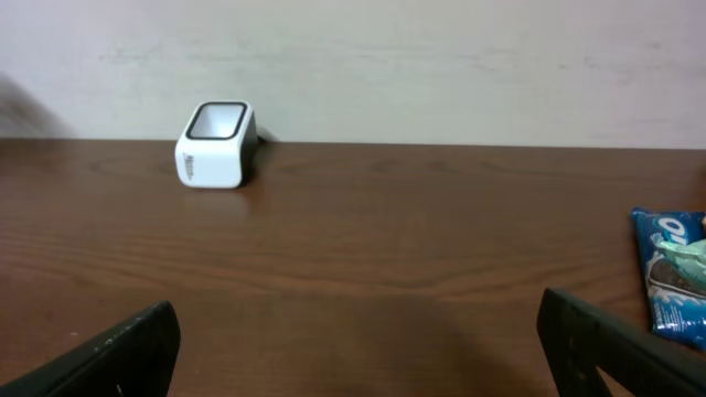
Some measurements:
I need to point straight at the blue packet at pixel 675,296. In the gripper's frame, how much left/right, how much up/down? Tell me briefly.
The gripper should go 26.4 cm right and 12.2 cm down.
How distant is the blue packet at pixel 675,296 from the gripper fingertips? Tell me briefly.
Estimated at 33.2 cm.
